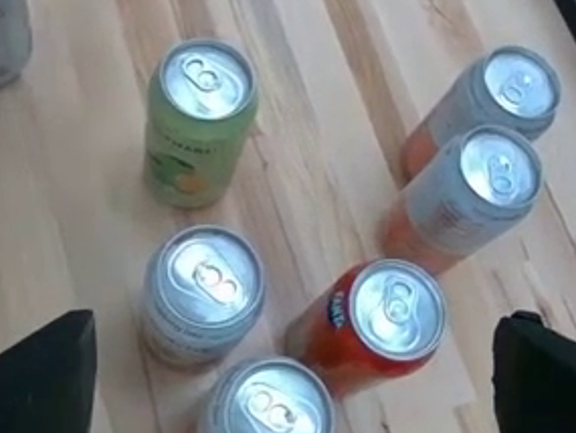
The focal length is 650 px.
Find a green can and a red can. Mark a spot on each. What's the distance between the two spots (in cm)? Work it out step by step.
Green can: pixel (201, 116), depth ≈ 37.0 cm
Red can: pixel (366, 332), depth ≈ 34.0 cm
Gap across the image ≈ 14.7 cm
Depth gap = 37.0 - 34.0 = 3.0 cm
Distance = √(gap across the image² + depth gap²) = √(14.7² + 3.0²) = 15.0 cm
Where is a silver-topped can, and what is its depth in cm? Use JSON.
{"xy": [263, 427], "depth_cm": 31.5}
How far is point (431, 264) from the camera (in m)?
0.465
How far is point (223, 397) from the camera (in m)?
0.320
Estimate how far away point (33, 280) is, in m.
0.394
